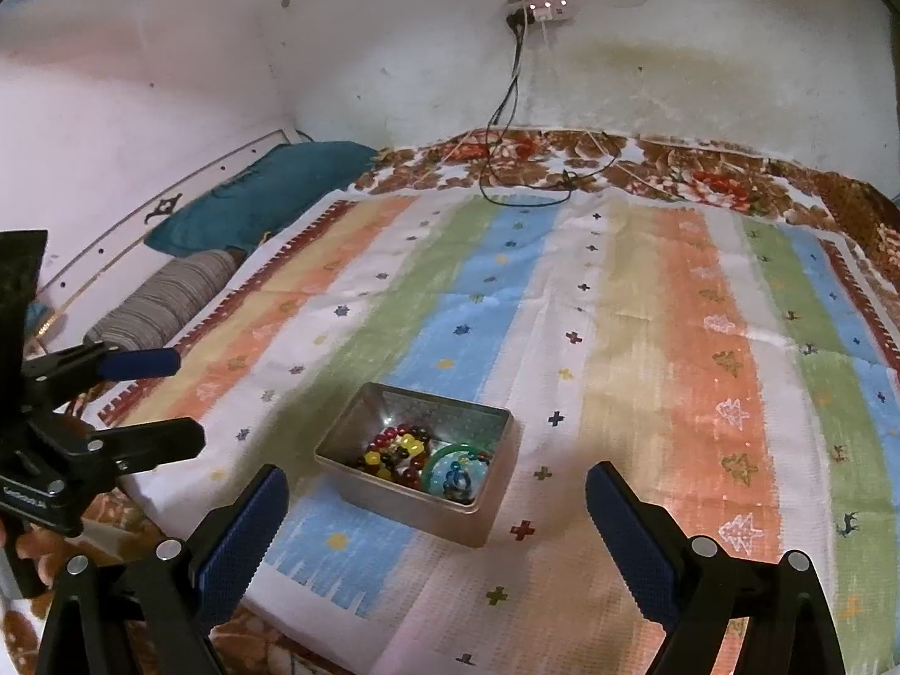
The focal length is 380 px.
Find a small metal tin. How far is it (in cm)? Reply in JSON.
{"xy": [376, 407], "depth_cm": 35.9}
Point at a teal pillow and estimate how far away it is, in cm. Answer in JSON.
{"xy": [276, 189], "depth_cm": 86.6}
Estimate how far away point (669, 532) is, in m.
0.072
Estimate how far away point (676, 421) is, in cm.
31.4
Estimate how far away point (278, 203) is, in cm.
85.5
